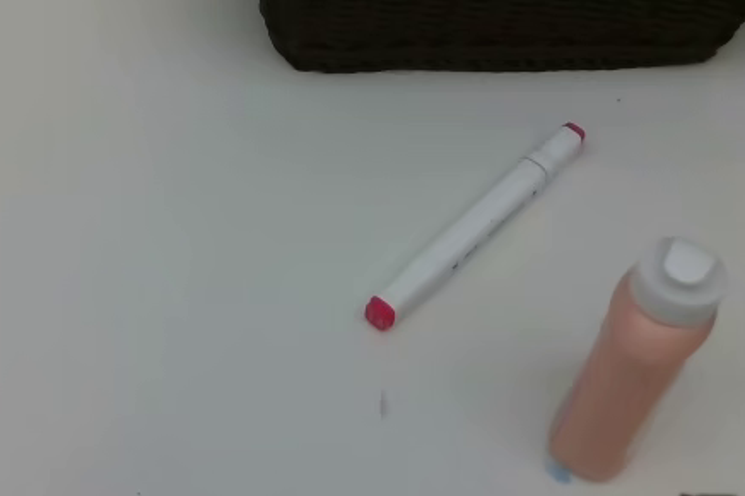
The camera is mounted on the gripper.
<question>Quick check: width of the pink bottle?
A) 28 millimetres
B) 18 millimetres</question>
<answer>A</answer>
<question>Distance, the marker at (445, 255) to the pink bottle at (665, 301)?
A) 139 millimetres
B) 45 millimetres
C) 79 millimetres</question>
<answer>A</answer>
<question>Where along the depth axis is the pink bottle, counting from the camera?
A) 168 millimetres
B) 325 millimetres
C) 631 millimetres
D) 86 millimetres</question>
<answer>B</answer>
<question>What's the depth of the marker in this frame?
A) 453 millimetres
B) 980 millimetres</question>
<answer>A</answer>
